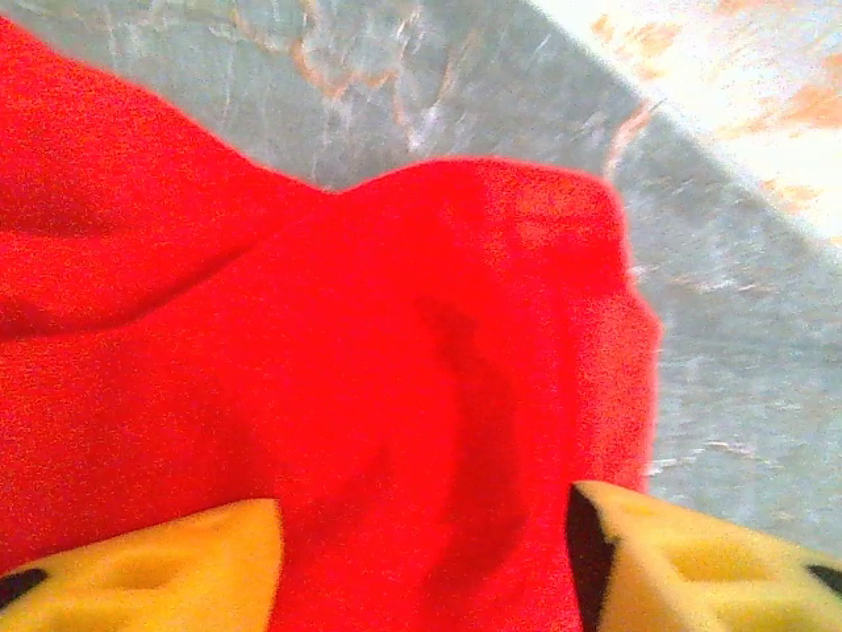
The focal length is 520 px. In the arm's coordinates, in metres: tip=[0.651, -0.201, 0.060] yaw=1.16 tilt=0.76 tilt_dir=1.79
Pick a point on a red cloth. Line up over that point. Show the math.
Red cloth: pixel (401, 356)
Where the gripper would land: (374, 484)
Offset right in the picture ≈ 0.009 m
Offset up in the picture ≈ 0.025 m
Picture right, in the arm's axes = (cos(yaw), sin(yaw)) = (cos(1.16), sin(1.16)) = (0.399, 0.917)
Picture up, in the arm's axes = (-sin(yaw), cos(yaw)) = (-0.917, 0.399)
Move = offset right · picture right + offset up · picture up = 0.009 · (0.399, 0.917) + 0.025 · (-0.917, 0.399) = (-0.019, 0.018) m
Goal = tip + move = (0.651, -0.201) + (-0.019, 0.018) = (0.632, -0.183) m
Distance to move = √((-0.019)² + 0.018²) = 0.026 m
Already lined up (within 0.02 m)? 0.026 ≥ 0.02, so no
